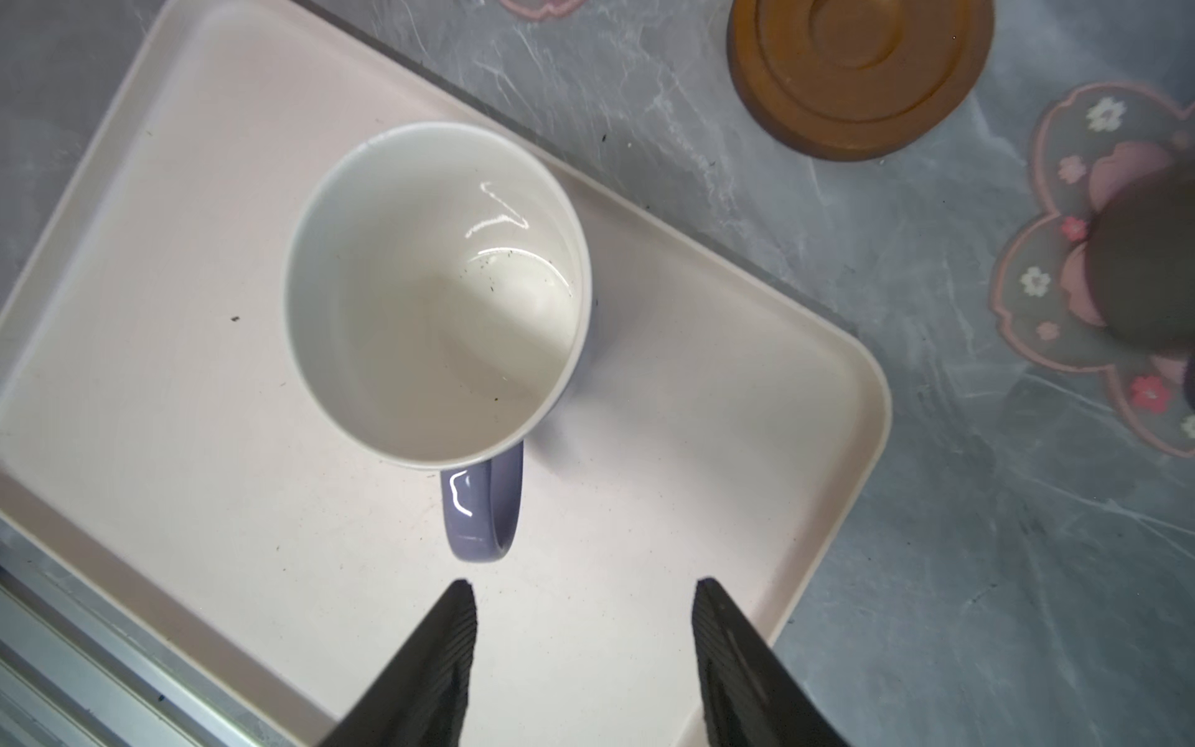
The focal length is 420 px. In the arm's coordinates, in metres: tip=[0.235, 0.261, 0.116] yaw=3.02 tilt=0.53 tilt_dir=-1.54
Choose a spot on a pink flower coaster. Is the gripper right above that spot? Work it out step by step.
Pink flower coaster: at (1080, 172)
Going straight down, the gripper lands at: (598, 491)
Offset right in the image: about 0.211 m
Offset up in the image: about 0.131 m
Image right, in the arm's axes = (cos(yaw), sin(yaw)) = (cos(3.02), sin(3.02)) = (-0.993, 0.121)
Image up, in the arm's axes = (-sin(yaw), cos(yaw)) = (-0.121, -0.993)
Move = offset right * image right + offset up * image up = 0.211 * (-0.993, 0.121) + 0.131 * (-0.121, -0.993) = (-0.225, -0.105) m
Target = tip + move = (0.235, 0.261) + (-0.225, -0.105) = (0.010, 0.156) m
Length of the move = sqrt((-0.225)^2 + (-0.105)^2) = 0.248 m
Lined up (within 0.02 m)? 0.248 >= 0.02, so no
